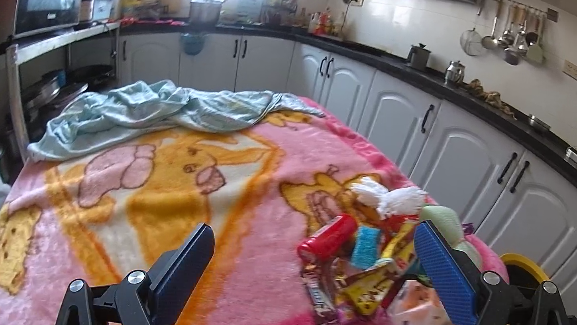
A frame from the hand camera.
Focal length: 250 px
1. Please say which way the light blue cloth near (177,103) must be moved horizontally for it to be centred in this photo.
right
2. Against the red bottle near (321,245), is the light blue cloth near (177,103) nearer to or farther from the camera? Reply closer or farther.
farther
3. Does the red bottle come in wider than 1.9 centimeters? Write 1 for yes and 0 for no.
1
